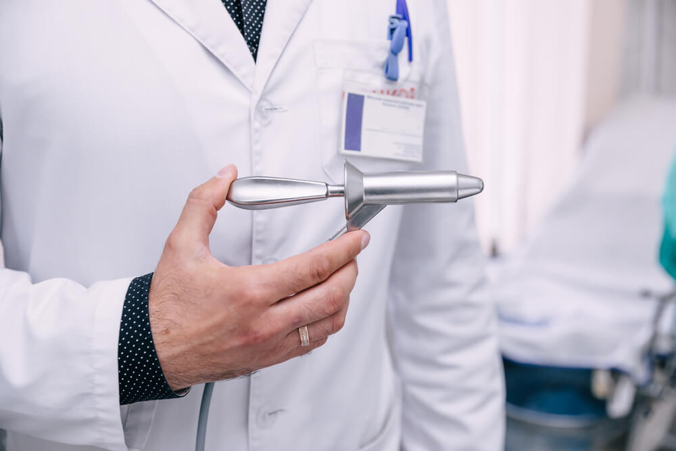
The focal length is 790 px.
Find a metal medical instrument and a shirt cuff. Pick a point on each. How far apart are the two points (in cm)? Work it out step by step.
Metal medical instrument: at (355, 191), depth ≈ 60.6 cm
Shirt cuff: at (139, 351), depth ≈ 65.7 cm
Gap in the image plane ≈ 22.1 cm
Depth gap = 65.7 − 60.6 = 5.1 cm
Straight-line distance = √(gap in the image plane² + depth gap²) = √(22.1² + 5.1²) = 22.7 cm
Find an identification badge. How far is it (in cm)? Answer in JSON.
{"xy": [382, 126], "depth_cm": 82.0}
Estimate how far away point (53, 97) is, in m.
0.702
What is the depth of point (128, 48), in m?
0.719
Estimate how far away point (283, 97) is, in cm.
76.7
